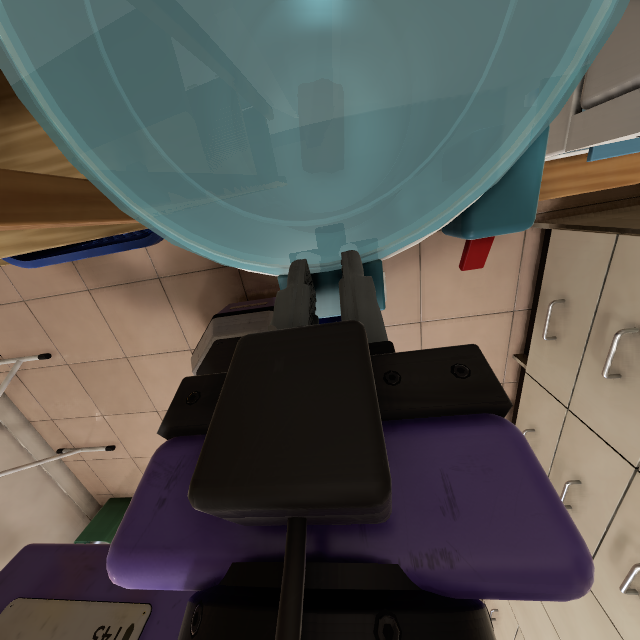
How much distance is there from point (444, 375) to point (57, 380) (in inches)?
72.28

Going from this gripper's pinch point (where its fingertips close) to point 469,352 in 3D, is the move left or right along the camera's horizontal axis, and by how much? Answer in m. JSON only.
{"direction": "right", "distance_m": 0.037}

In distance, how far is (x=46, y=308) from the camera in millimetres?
1076

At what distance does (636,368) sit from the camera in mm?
530

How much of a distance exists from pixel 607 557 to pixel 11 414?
8.346 ft

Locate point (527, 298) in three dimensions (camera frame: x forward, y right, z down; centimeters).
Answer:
(88.9, 75.4, -7.8)

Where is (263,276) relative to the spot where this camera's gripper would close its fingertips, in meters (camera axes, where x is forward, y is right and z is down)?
(0.781, -0.221, -0.138)

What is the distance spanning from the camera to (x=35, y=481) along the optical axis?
1.398 m

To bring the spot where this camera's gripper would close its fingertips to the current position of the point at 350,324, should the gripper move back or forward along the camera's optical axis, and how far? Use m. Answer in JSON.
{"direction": "back", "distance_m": 0.100}

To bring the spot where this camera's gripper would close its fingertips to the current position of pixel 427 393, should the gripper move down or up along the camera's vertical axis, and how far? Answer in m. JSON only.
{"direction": "down", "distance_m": 0.048}

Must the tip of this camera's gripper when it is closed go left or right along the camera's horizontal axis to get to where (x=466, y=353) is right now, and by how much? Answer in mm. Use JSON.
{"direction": "right", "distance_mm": 36}

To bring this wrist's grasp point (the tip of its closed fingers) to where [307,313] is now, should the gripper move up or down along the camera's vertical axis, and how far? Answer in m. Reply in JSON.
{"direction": "down", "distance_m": 0.026}

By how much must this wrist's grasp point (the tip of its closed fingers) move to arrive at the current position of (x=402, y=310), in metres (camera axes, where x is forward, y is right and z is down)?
(0.790, 0.314, -0.008)

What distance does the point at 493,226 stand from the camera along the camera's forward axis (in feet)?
0.575

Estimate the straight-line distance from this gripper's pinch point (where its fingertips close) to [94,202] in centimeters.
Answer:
26.5

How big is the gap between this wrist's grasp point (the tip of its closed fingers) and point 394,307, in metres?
0.837

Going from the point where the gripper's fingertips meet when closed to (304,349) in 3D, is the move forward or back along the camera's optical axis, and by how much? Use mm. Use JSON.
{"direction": "back", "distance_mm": 103}

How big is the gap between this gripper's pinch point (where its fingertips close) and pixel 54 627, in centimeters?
49.4

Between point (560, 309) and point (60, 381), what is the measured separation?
2120 millimetres

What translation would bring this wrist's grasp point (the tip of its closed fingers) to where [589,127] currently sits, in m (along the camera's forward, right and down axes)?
(0.106, 0.283, -0.177)
